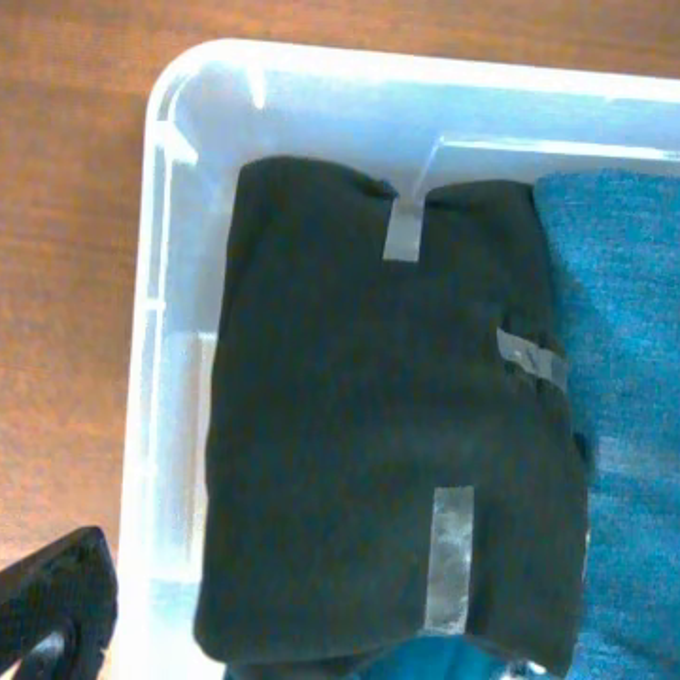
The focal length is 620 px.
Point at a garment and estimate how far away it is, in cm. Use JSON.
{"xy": [378, 408], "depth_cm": 19.0}
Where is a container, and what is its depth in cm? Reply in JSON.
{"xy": [433, 121], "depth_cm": 23.3}
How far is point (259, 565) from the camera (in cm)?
17.1
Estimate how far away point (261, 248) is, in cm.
21.8
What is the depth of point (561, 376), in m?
0.210
